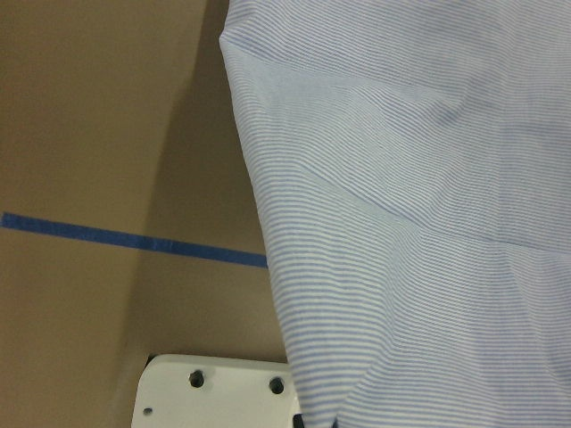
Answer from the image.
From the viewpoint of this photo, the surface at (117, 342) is 299 mm away.
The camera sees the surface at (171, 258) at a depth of 297 mm.
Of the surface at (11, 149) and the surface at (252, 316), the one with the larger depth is the surface at (252, 316).
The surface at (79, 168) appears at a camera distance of 277 mm.
